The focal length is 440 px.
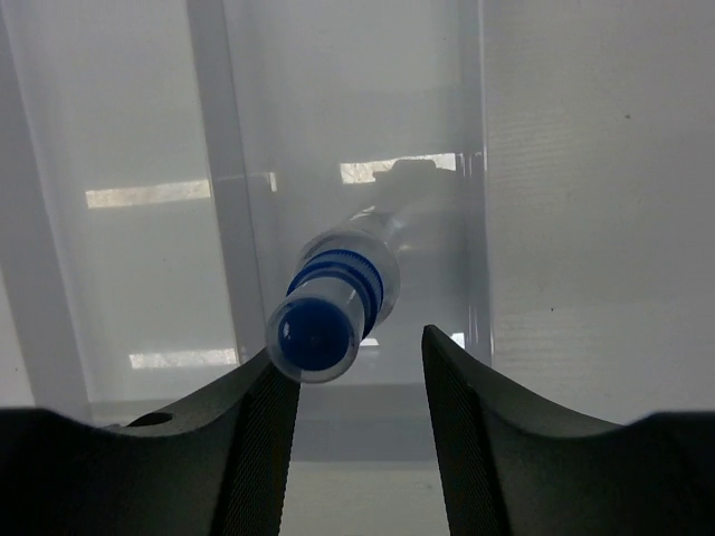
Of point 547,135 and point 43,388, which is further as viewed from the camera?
point 43,388

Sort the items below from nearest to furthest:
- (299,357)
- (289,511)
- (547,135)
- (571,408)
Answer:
(299,357) < (547,135) < (571,408) < (289,511)

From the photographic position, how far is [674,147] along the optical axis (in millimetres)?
191

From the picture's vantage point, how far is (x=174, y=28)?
19.2 cm

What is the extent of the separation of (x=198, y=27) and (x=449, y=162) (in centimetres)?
12.6

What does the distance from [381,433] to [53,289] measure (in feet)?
0.602

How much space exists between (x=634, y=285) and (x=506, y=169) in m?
0.082

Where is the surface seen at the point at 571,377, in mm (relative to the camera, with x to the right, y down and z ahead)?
(101, 51, 215)

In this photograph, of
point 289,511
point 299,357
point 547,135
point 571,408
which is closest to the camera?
point 299,357

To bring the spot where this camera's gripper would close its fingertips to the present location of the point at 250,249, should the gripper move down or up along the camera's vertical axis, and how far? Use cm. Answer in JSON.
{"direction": "up", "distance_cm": 3.0}

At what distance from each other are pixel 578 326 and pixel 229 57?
20.3 cm

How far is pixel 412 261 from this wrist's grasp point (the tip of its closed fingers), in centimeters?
6.4

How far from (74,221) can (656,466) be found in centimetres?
24.7

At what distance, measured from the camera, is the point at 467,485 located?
88 mm

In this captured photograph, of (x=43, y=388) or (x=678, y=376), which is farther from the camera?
(x=43, y=388)

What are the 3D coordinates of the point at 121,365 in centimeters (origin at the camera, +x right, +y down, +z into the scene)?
(-12.7, 4.7, 22.7)

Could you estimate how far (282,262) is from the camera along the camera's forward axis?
0.210 metres

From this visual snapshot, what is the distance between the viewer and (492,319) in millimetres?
212

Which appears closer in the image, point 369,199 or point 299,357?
point 299,357

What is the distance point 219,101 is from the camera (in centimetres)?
19.7

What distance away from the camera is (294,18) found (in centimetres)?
18.8

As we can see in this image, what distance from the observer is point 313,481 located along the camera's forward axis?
0.778 feet

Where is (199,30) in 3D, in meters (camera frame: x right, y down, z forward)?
(-0.074, -0.108, 0.192)

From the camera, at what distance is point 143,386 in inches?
8.99

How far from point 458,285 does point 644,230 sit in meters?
0.088

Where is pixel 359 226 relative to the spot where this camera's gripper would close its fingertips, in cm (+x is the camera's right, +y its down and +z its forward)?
(-0.2, -4.0, 5.3)

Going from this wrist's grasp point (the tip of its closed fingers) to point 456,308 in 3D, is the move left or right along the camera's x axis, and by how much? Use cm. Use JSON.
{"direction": "right", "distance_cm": 4.4}
